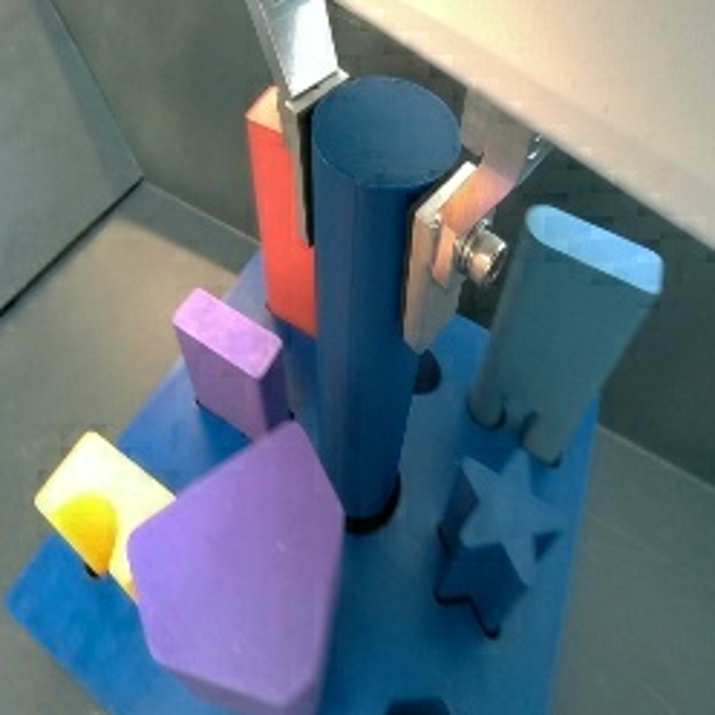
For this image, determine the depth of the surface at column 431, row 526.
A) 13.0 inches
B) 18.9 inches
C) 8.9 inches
C) 8.9 inches
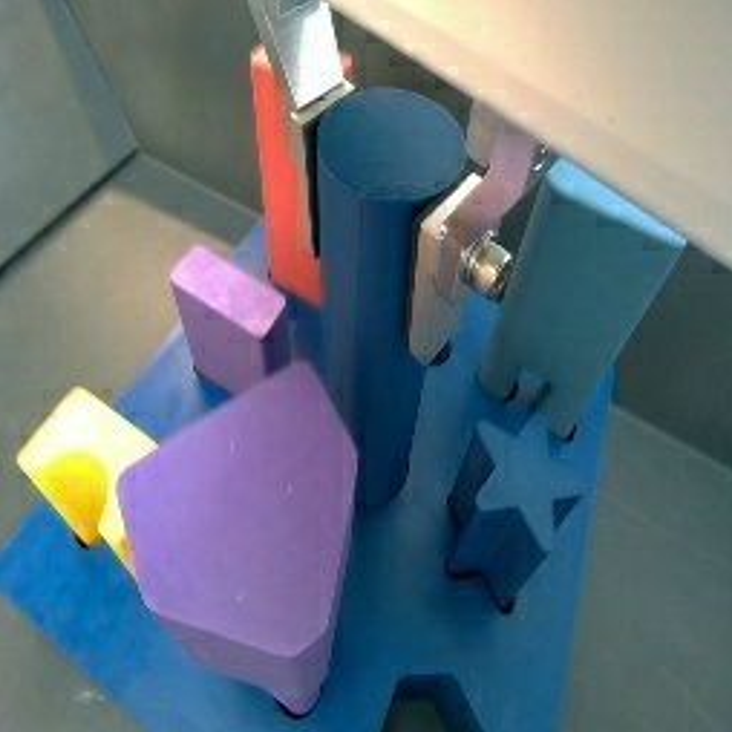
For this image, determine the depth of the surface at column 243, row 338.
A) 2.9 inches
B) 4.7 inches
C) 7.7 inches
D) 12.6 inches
C) 7.7 inches
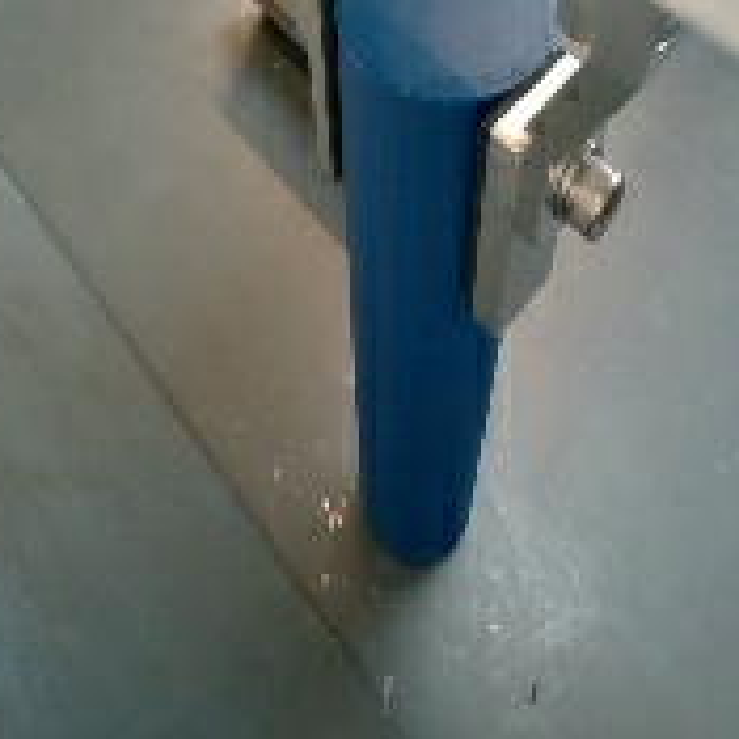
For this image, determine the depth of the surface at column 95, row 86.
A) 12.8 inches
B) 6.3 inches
A) 12.8 inches
